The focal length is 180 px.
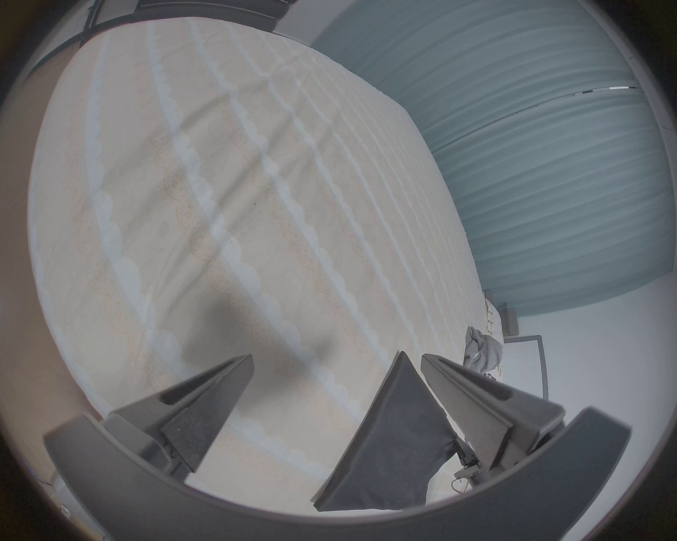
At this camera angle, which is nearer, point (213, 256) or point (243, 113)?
point (213, 256)

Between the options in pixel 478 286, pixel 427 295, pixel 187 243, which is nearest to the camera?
pixel 187 243

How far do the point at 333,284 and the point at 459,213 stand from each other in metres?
1.550

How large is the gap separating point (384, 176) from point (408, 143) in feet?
1.463

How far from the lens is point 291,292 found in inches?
6.21

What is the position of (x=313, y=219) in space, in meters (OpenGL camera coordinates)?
(-0.026, 0.055, -0.193)

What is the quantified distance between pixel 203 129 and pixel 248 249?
129 mm

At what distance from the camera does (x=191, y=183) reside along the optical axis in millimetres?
112

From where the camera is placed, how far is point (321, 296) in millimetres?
179

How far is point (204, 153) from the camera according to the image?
120 millimetres

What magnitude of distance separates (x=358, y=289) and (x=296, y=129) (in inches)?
8.72

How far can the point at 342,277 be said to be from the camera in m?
0.204

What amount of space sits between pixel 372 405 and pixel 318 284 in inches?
6.50

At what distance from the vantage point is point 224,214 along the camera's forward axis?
12.9cm

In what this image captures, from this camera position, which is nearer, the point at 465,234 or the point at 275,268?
the point at 275,268

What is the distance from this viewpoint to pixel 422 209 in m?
0.458

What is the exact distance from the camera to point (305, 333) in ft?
0.519

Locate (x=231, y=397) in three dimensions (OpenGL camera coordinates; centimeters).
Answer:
(-5.0, -6.0, -6.8)

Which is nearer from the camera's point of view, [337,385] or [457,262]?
[337,385]

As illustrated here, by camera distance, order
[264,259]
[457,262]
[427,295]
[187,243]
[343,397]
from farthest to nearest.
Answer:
1. [457,262]
2. [427,295]
3. [343,397]
4. [264,259]
5. [187,243]

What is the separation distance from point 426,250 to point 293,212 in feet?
1.108

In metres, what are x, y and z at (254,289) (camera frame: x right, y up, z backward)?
(-0.066, -0.015, -0.136)

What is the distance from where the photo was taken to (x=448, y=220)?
0.685m
